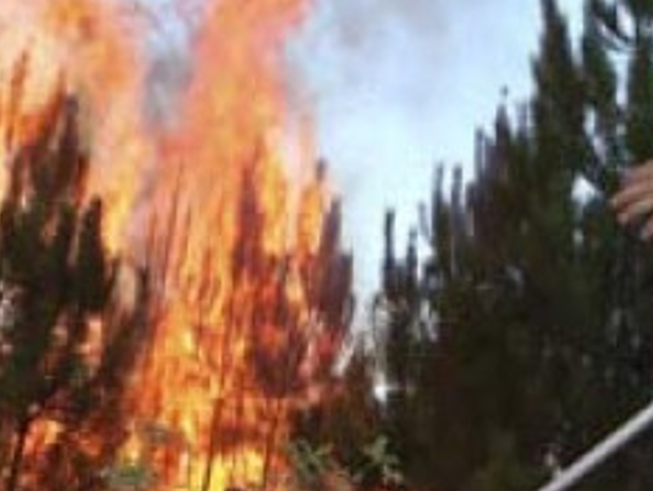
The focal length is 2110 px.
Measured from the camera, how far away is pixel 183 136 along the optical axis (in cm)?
1730

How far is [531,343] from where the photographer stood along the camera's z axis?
11856 millimetres

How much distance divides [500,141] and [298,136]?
484 centimetres

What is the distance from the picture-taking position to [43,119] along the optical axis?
1510 centimetres

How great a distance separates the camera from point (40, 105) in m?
15.3

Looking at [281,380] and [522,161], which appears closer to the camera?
[522,161]

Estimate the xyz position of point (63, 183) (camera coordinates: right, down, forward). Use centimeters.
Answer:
(-182, -43, 1462)

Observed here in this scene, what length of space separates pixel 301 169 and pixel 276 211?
1.79ft

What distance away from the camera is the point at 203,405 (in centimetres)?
1544

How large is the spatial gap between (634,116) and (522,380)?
161 centimetres

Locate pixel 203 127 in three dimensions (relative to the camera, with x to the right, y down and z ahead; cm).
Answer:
(-102, -97, 1742)

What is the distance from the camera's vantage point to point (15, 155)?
1493cm

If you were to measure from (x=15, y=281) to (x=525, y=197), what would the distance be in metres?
3.88

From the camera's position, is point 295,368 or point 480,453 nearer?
point 480,453

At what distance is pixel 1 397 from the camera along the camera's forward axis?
14.1 m

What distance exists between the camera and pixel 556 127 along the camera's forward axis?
12.3 m

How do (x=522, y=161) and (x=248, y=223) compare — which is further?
(x=248, y=223)

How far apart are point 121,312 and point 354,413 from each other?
277 cm

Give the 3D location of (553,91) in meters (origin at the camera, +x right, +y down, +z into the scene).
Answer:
(1.33, -0.90, 12.39)

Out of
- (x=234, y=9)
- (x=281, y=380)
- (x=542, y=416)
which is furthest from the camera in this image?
(x=234, y=9)

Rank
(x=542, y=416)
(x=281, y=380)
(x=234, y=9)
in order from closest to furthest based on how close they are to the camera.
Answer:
(x=542, y=416) < (x=281, y=380) < (x=234, y=9)

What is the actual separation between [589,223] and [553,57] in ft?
3.81

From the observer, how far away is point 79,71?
16.7 m
